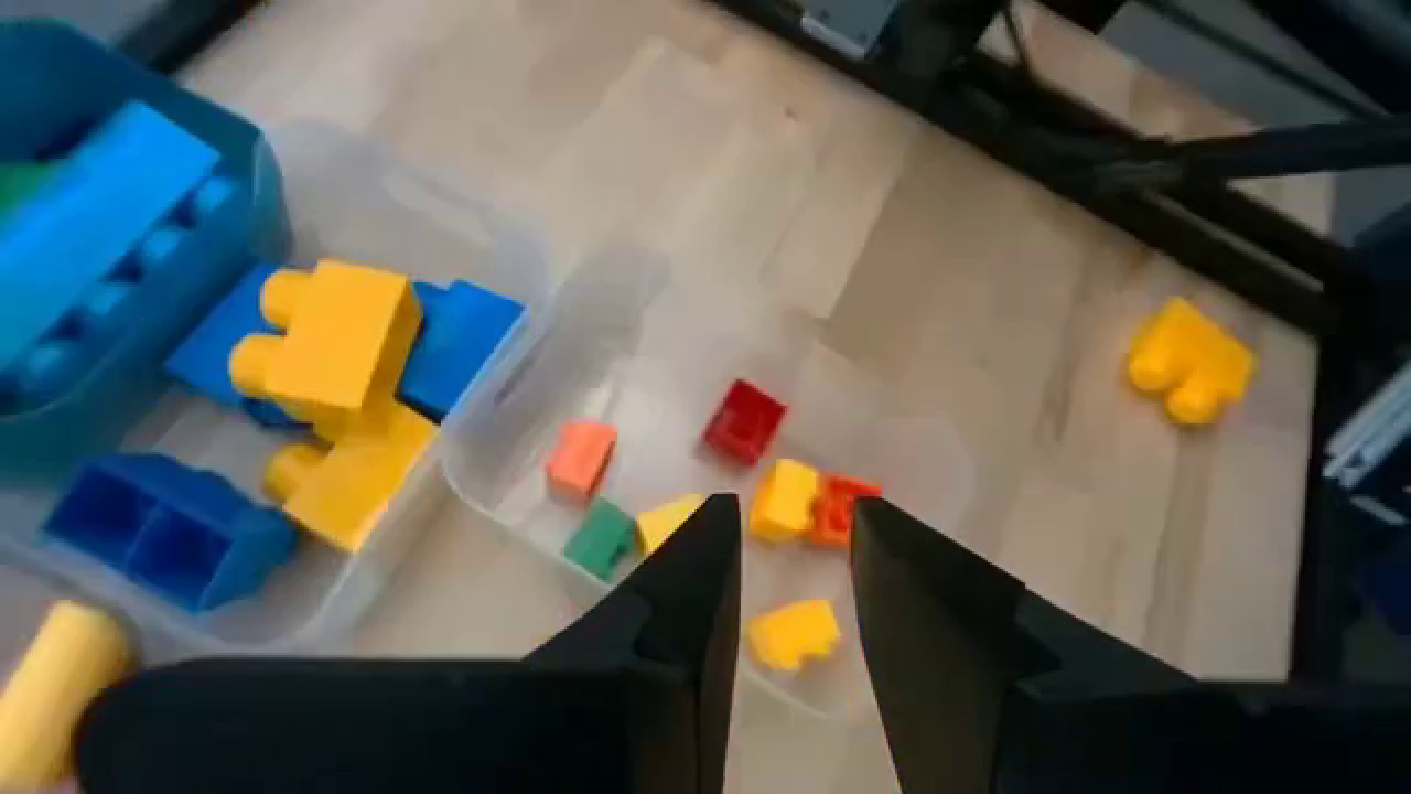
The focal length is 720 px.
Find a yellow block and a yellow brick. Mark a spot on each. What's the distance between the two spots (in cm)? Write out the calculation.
Yellow block: pixel (1187, 362), depth ≈ 43.8 cm
Yellow brick: pixel (781, 510), depth ≈ 34.1 cm
Gap across the image ≈ 27.2 cm
Depth gap = 43.8 − 34.1 = 9.7 cm
Straight-line distance = √(gap across the image² + depth gap²) = √(27.2² + 9.7²) = 28.9 cm
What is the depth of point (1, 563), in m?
0.29
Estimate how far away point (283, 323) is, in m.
0.30
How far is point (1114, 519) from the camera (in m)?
0.42
